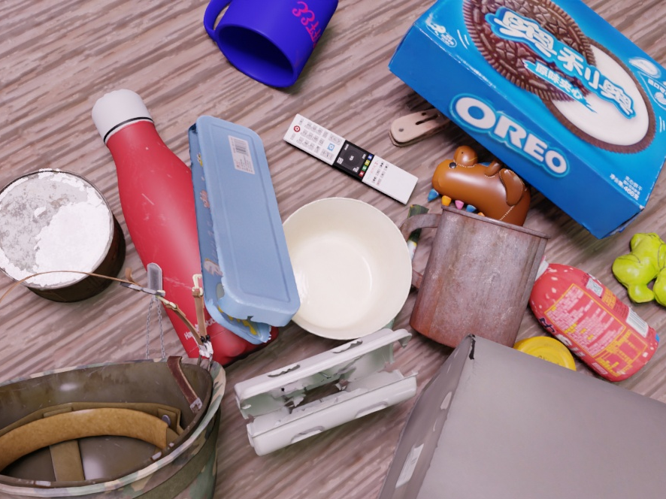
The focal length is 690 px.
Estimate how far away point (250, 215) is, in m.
0.501
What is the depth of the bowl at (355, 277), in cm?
57.0
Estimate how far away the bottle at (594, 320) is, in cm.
60.3
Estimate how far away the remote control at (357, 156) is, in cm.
62.1
